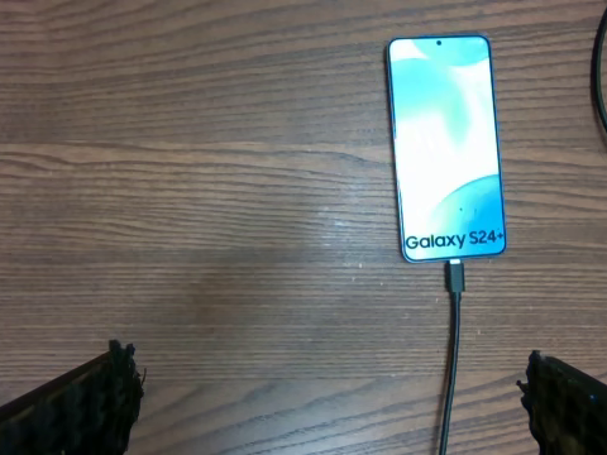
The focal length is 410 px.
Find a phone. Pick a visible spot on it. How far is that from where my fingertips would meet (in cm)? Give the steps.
Where the fingertips would meet: pixel (331, 373), depth ~ 9.5 cm
Phone: pixel (440, 65), depth ~ 28.9 cm
Ahead = object depth - fingertip depth = 28.9 - 9.5 = 19.4 cm
Right of the fingertips ~ 7.5 cm
Down from the fingertips ~ -14.9 cm
Distance = sqrt(ahead**2 + right**2 + down**2) = sqrt(19.4**2 + 7.5**2 + (-14.9)**2) = 25.6 cm
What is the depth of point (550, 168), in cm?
30.3
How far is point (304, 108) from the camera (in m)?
0.288
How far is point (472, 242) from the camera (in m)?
0.286
